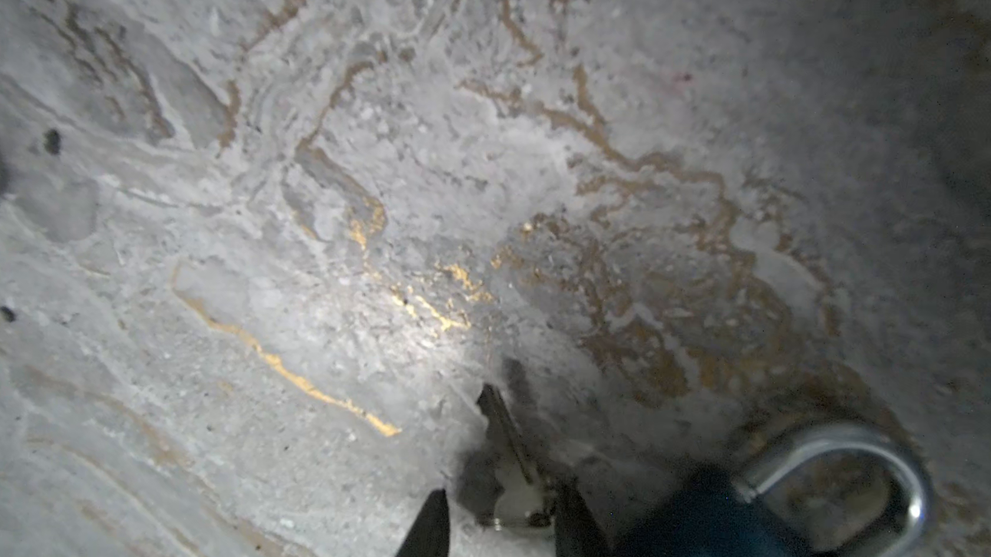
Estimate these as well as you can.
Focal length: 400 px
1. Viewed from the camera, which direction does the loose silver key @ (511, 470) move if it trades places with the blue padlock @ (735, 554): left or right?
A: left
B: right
B
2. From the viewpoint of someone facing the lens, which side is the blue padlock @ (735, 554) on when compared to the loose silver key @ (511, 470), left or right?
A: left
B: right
A
